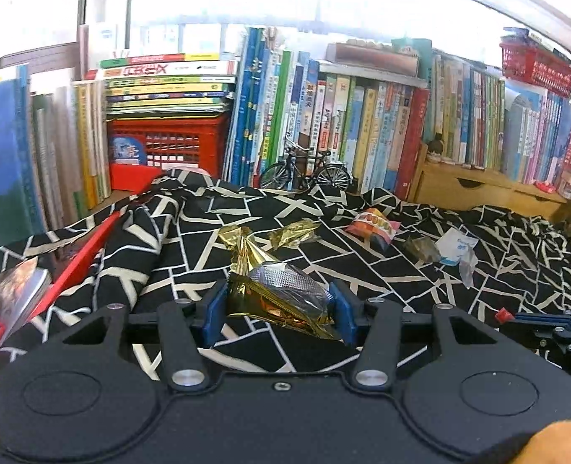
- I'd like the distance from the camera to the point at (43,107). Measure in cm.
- 28.0 cm
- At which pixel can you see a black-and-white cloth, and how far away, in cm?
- (367,278), 39.4 cm
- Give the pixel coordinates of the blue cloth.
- I can't answer that: there isn't a blue cloth in the photo.
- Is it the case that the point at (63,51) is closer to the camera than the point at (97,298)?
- no
